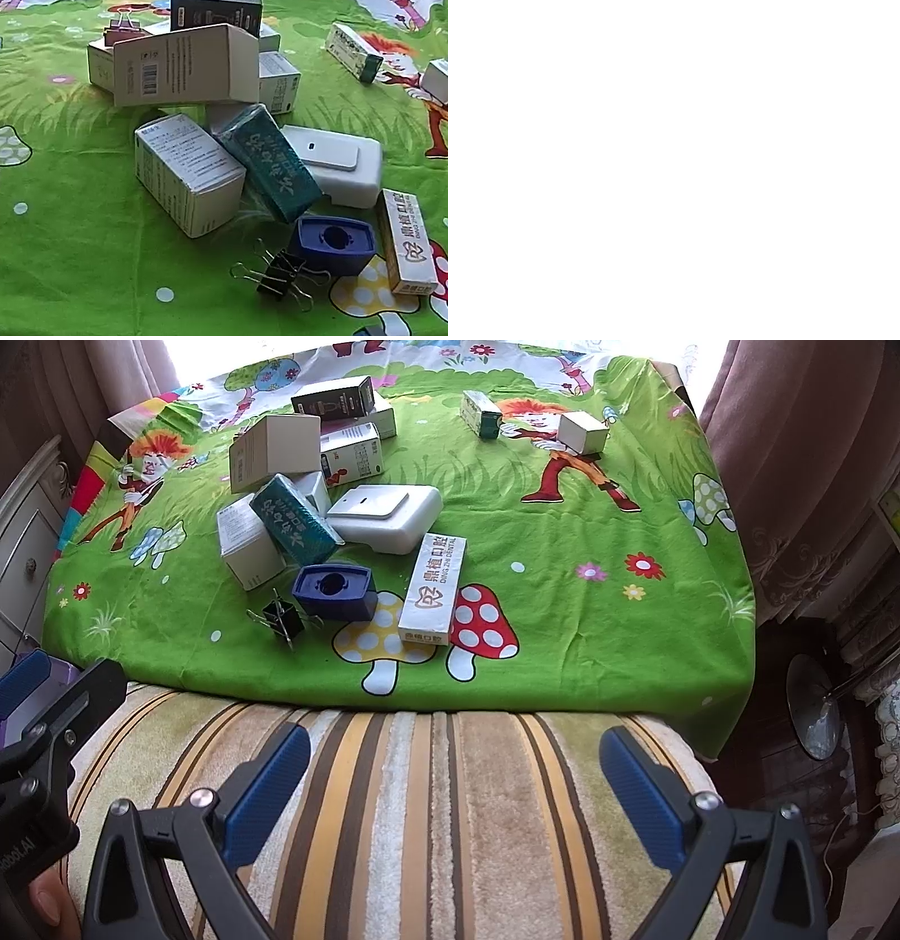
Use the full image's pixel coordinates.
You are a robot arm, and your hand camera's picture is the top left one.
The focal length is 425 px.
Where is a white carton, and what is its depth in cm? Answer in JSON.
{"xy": [188, 182], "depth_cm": 24.1}
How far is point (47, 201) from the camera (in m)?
0.277
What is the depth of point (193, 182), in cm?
24.1
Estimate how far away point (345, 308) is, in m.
0.234
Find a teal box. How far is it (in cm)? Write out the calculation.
Location: (271, 164)
Edges: (237, 116), (304, 211)
Size in pixels = √((304 − 237)² + (211 − 116)²) = 116 px
Actual size ≈ 7.1 cm
Depth = focal length × actual size ÷ size in pixels = 425 × 7.1 ÷ 116 = 26.0 cm
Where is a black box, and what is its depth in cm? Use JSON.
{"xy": [216, 7], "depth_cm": 35.3}
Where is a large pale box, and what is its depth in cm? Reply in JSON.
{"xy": [178, 65], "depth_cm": 27.8}
